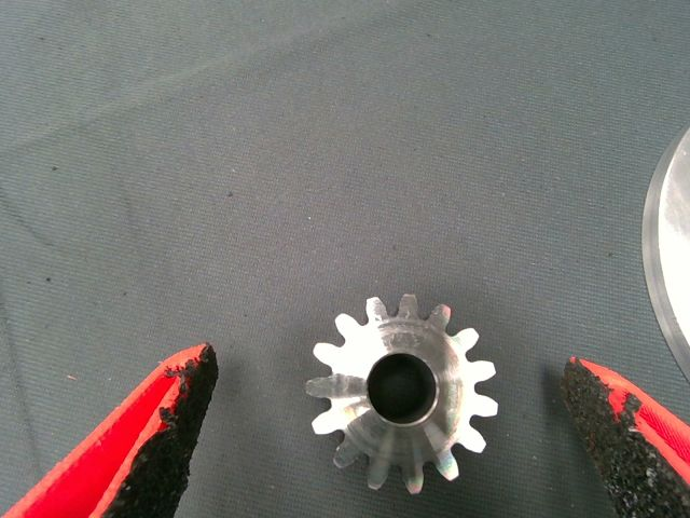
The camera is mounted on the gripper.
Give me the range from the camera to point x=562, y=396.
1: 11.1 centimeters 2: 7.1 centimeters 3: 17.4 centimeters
1
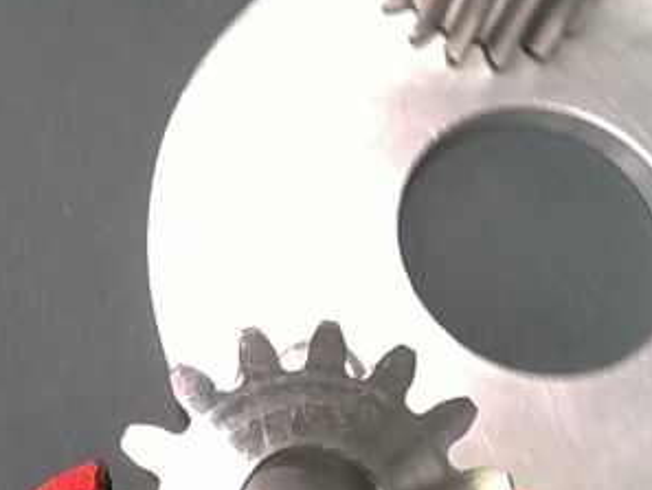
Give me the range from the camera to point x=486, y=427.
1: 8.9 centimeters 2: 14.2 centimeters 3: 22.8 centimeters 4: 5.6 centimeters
2
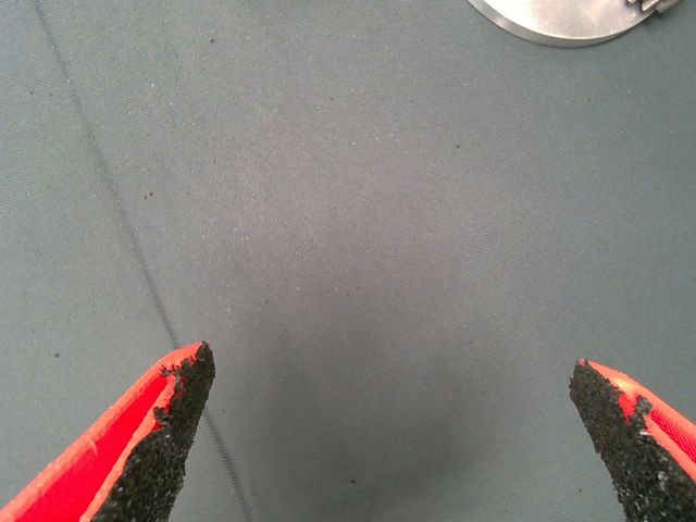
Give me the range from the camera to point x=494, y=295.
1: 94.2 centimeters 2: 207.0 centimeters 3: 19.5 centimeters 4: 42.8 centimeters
3
